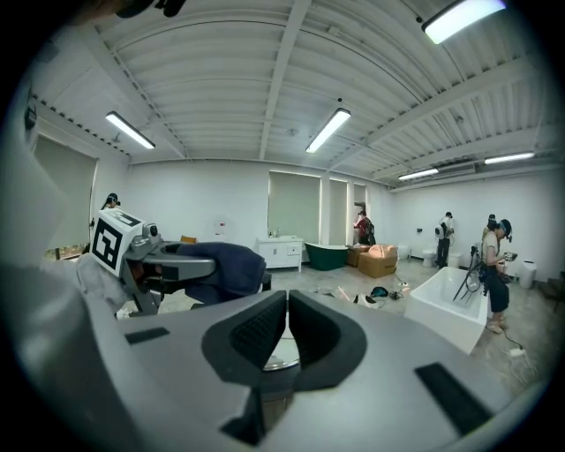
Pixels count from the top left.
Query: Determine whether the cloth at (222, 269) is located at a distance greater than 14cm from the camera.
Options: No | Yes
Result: Yes
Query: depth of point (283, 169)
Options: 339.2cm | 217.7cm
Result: 339.2cm
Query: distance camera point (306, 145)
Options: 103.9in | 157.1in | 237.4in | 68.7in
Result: 103.9in
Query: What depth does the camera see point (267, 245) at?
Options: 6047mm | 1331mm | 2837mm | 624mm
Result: 2837mm
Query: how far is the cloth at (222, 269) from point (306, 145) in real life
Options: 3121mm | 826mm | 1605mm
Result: 3121mm
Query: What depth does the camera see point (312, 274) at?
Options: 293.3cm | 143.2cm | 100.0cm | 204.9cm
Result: 293.3cm
